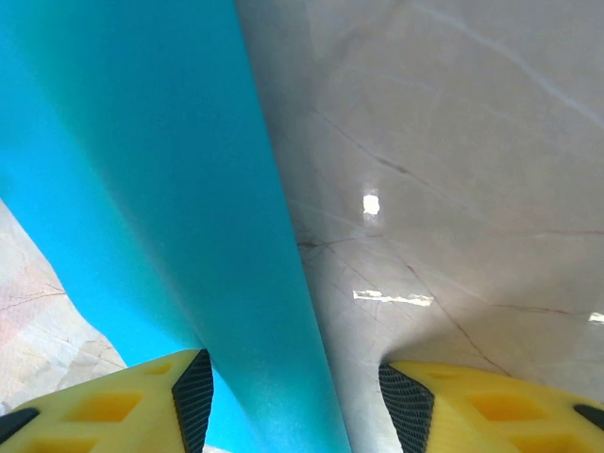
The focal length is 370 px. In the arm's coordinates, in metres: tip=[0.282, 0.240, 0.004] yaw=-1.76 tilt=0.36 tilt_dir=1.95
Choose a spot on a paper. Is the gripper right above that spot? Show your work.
Paper: at (142, 170)
Going straight down, the gripper lands at: (303, 367)
Offset right in the picture ≈ -0.027 m
Offset up in the picture ≈ 0.055 m
Picture right, in the arm's axes = (cos(yaw), sin(yaw)) = (cos(-1.76), sin(-1.76)) = (-0.188, -0.982)
Picture up, in the arm's axes = (-sin(yaw), cos(yaw)) = (0.982, -0.188)
Move = offset right × picture right + offset up × picture up = -0.027 × (-0.188, -0.982) + 0.055 × (0.982, -0.188) = (0.059, 0.016) m
Goal = tip + move = (0.282, 0.240) + (0.059, 0.016) = (0.341, 0.256) m
Distance to move = √(0.059² + 0.016²) = 0.061 m
Lined up (within 0.02 m)? 0.061 ≥ 0.02, so no
